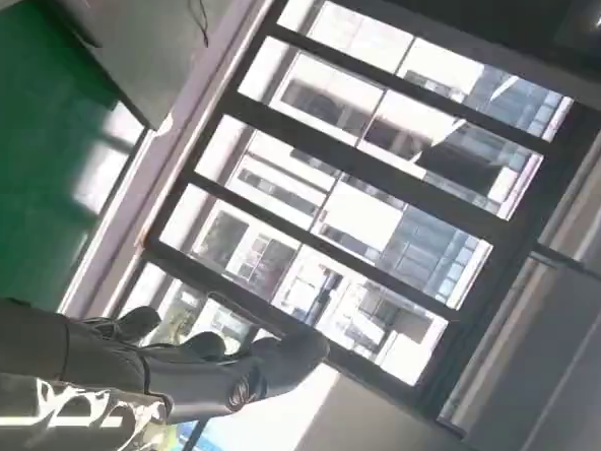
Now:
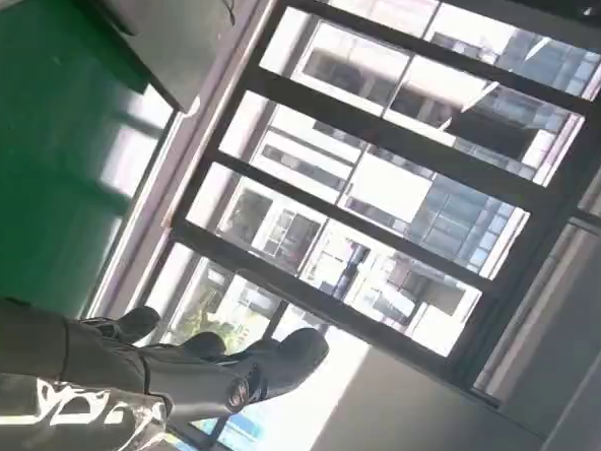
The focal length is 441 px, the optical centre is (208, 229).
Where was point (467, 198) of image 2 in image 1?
[436, 229]
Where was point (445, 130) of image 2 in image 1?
[415, 163]
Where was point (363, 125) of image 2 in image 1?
[338, 154]
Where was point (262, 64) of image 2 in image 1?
[240, 90]
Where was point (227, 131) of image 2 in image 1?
[204, 154]
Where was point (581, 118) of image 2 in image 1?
[541, 157]
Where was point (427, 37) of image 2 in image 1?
[400, 73]
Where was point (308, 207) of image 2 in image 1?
[282, 233]
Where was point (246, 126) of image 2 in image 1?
[223, 149]
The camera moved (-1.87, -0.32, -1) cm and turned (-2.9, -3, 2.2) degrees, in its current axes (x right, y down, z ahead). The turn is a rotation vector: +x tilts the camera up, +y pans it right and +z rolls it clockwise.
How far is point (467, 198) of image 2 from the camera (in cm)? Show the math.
Match in image 1: (436, 229)
Lens distortion: small
With the camera's turn undone = (436, 229) rotated by (2.9, 3, -2.2) degrees = (466, 197)
Parallax in x = 466 - 467 = -1 px, too small to triangulate
Depth by eye ≈ 266.2 cm
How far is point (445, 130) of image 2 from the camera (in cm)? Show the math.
Match in image 1: (415, 163)
Lens distortion: small
With the camera's turn undone = (415, 163) rotated by (2.9, 3, -2.2) degrees = (443, 129)
Parallax in x = 443 - 445 = -2 px, too small to triangulate
Depth by eye ≈ 273.4 cm
